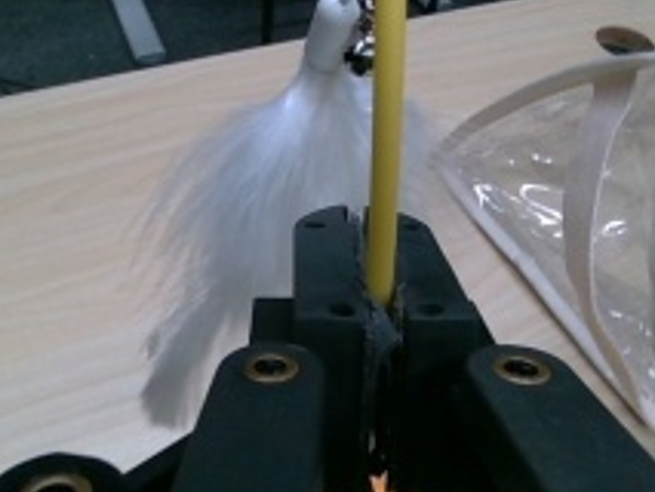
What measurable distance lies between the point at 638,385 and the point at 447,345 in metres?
0.223

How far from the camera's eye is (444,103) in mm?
486

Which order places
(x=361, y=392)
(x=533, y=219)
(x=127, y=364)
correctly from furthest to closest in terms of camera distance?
(x=533, y=219) → (x=127, y=364) → (x=361, y=392)

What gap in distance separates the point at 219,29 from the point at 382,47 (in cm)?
164.2

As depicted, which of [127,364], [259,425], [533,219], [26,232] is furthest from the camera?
[533,219]

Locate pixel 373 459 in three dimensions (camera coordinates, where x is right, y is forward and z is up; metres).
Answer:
(0.006, 0.089, -0.028)

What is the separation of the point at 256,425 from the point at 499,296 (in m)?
0.335

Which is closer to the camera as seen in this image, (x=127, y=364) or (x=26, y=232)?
(x=127, y=364)

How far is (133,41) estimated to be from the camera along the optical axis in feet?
4.924

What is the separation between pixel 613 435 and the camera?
0.065 m

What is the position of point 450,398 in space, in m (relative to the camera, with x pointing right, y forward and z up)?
(0.015, 0.083, -0.019)

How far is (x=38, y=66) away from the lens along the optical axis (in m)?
1.462

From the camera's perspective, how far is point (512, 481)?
6.3 centimetres

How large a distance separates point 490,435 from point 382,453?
2.4cm

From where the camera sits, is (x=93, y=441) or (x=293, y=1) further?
(x=293, y=1)

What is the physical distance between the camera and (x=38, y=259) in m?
0.362

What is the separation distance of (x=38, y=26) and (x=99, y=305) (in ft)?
4.752

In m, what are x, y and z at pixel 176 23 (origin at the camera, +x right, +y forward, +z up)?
(-0.373, 1.622, 0.551)

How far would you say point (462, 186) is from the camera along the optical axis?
0.429 meters

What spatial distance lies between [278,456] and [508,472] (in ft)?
0.072

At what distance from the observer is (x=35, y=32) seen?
1.538m

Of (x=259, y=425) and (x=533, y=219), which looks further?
(x=533, y=219)

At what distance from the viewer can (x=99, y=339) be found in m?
0.337
